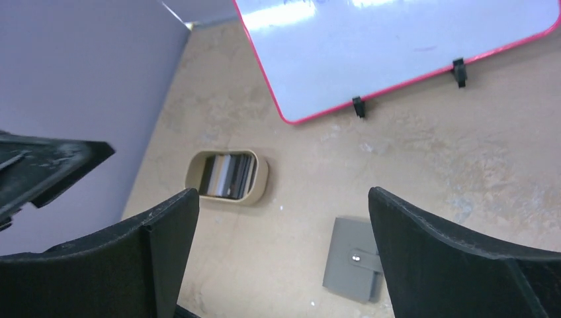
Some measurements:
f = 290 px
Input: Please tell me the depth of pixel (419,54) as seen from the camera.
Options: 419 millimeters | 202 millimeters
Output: 419 millimeters
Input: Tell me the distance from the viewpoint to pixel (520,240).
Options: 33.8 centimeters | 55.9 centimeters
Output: 33.8 centimeters
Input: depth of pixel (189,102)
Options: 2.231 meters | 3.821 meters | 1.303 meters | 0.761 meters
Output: 0.761 meters
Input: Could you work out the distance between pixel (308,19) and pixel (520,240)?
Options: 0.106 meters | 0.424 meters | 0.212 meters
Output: 0.424 meters
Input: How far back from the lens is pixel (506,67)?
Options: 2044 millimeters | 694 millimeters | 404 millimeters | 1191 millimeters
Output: 404 millimeters
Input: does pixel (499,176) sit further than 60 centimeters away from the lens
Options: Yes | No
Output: No
